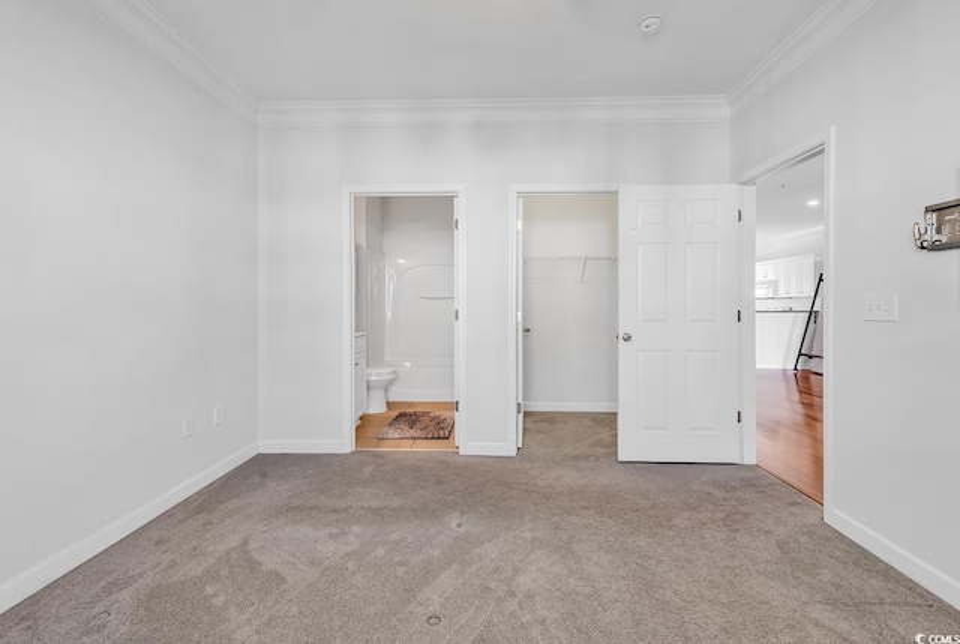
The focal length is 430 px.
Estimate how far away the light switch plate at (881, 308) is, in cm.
193.6
